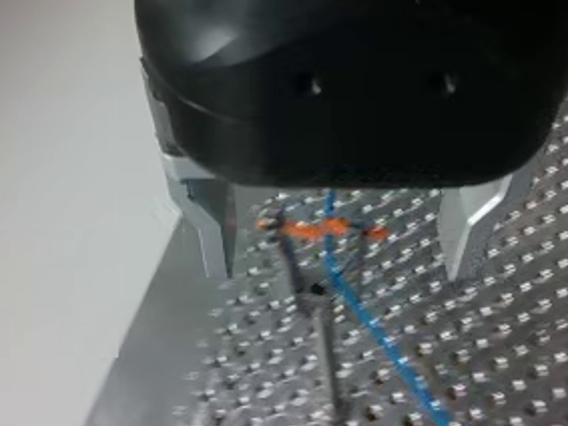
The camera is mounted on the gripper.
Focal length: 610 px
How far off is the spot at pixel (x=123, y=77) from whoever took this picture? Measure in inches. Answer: 21.5
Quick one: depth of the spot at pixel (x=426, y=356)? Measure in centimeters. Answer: 33.1
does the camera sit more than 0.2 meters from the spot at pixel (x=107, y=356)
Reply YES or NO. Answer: YES
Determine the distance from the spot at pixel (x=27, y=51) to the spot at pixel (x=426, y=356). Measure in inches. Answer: 18.6
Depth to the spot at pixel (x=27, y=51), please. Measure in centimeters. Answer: 58.8
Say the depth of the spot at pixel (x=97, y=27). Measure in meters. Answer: 0.601
